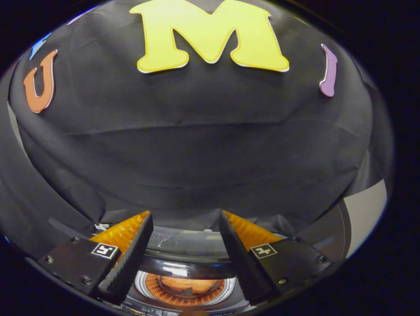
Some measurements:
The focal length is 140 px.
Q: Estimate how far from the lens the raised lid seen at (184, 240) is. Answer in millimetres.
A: 251 mm
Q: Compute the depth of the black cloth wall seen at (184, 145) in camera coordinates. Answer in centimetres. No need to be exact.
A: 42 cm
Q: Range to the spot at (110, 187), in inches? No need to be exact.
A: 22 in
